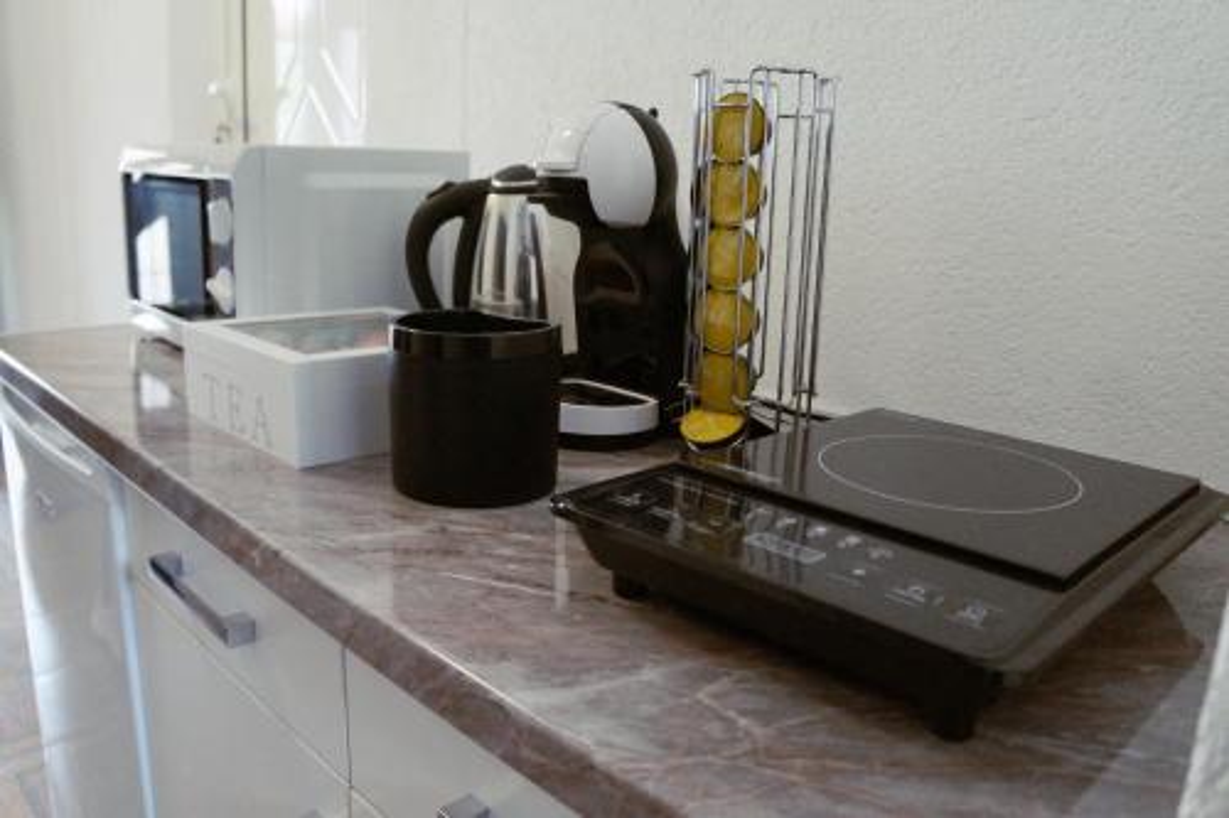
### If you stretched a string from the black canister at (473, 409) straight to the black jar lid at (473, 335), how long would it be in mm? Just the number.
56

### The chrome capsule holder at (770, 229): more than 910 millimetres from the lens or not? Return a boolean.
true

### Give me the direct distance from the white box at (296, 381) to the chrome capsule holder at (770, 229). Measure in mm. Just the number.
457

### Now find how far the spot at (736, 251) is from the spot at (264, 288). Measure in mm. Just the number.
521

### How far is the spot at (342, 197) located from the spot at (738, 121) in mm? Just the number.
493

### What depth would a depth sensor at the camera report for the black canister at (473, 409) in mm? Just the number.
1076

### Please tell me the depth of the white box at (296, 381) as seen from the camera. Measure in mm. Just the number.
1160

